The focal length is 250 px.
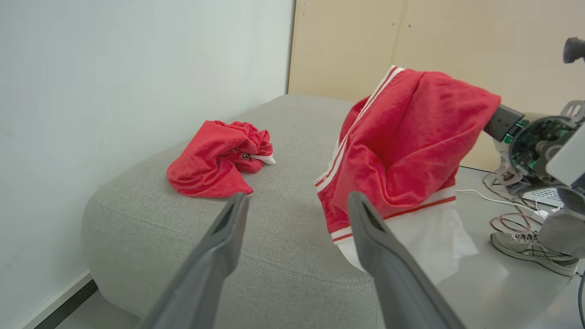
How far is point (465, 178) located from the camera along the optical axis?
139.1 cm

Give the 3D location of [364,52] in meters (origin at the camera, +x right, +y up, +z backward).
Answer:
(0.373, 0.584, -1.311)

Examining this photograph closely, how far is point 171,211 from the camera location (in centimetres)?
39.7

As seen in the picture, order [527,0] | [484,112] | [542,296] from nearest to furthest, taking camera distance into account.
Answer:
[484,112] < [542,296] < [527,0]

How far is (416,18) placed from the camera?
1.185 meters

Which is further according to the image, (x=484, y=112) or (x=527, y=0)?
(x=527, y=0)

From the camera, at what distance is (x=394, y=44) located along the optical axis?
49.44 inches

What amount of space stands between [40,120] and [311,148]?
1.744 ft

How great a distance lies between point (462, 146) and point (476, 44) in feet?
4.331

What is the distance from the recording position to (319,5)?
1.290 meters

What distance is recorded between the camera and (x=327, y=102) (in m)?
1.019

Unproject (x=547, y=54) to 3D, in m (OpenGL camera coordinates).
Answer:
(1.152, 0.500, -1.083)

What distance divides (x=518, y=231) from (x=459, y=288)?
1.693 ft

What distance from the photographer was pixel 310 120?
0.777m

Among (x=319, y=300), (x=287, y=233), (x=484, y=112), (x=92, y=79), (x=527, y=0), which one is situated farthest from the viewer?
(x=527, y=0)

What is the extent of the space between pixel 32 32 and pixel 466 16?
149.1 centimetres

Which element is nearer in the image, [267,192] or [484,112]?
[484,112]

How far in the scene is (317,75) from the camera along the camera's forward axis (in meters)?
1.431

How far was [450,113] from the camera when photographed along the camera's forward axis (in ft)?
0.655

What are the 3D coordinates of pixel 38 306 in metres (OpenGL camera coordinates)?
(-0.538, -0.299, -0.469)

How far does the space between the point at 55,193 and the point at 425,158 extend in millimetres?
653

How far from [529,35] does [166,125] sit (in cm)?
153.8

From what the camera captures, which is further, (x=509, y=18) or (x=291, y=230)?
(x=509, y=18)
